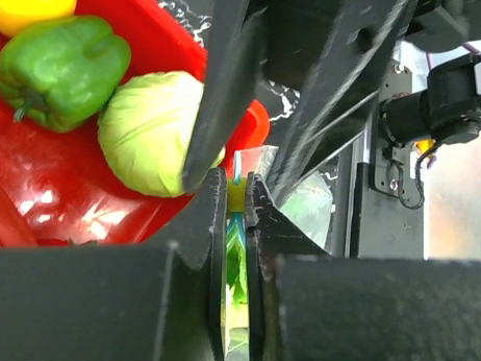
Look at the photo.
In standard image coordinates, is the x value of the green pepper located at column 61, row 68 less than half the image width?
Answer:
yes
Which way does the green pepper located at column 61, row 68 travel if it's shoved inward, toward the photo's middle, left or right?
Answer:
right
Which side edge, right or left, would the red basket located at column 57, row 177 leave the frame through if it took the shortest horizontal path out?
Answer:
left
